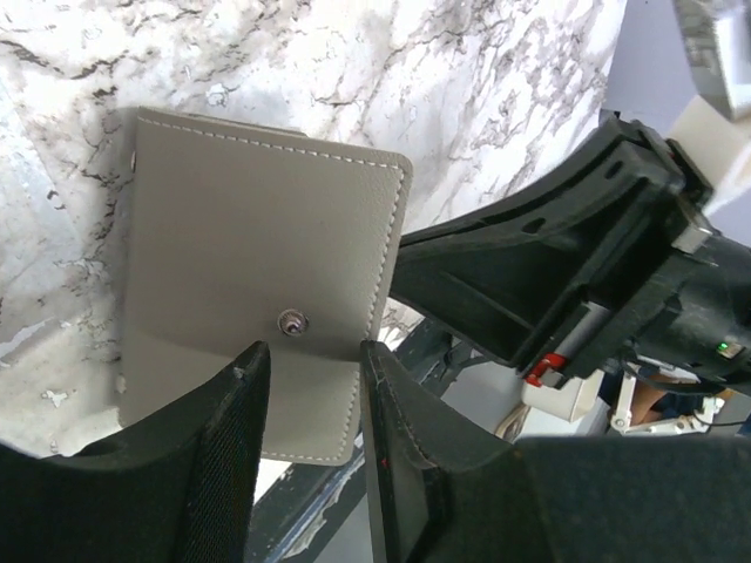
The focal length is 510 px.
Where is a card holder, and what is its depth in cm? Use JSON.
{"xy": [266, 219], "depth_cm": 14.1}
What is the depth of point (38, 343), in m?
0.147
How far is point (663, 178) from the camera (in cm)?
16.6
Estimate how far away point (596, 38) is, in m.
0.476
